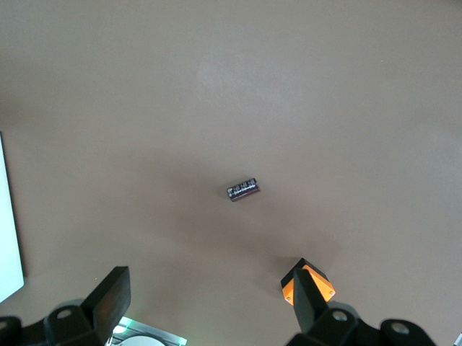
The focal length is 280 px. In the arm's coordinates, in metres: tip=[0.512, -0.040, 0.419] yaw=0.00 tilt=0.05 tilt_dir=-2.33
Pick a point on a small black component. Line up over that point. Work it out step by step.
Small black component: at (247, 187)
Going straight down, the gripper lands at: (232, 171)
Error right in the picture ≈ 0.031 m
Error up in the picture ≈ -0.029 m
Picture right, in the arm's axes = (cos(yaw), sin(yaw)) = (cos(0.00), sin(0.00)) = (1.000, 0.000)
Picture up, in the arm's axes = (-sin(yaw), cos(yaw)) = (0.000, 1.000)
Move = error right × picture right + error up × picture up = 0.031 × (1.000, 0.000) + (-0.029) × (0.000, 1.000) = (0.031, -0.029) m
Goal = tip + move = (0.512, -0.040) + (0.031, -0.029) = (0.543, -0.069) m
Distance to move = √(0.031² + (-0.029)²) = 0.042 m
Already lined up (within 0.02 m)? 0.042 ≥ 0.02, so no
